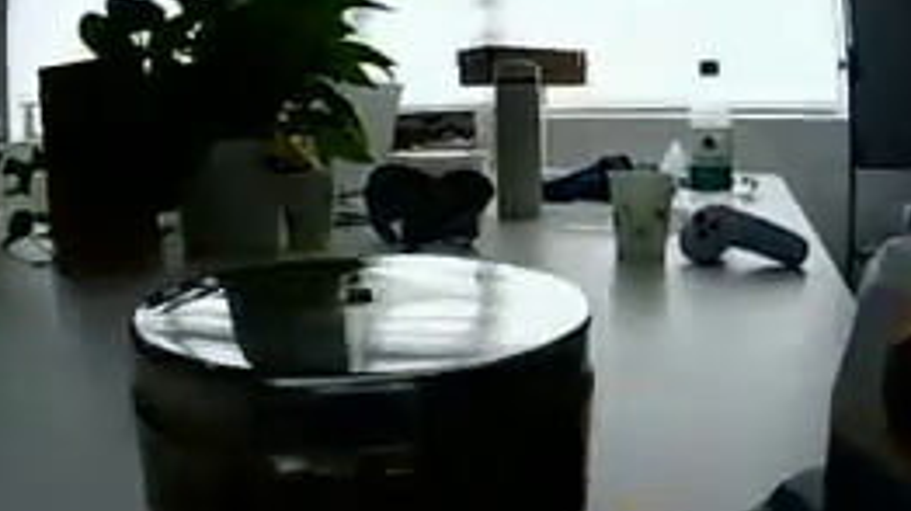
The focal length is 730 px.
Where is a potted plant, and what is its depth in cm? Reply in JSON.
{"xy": [238, 67], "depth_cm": 82.5}
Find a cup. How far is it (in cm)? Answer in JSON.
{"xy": [641, 189], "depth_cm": 68.8}
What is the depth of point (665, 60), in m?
2.151
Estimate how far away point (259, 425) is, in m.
0.068
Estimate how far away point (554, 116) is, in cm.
227.3
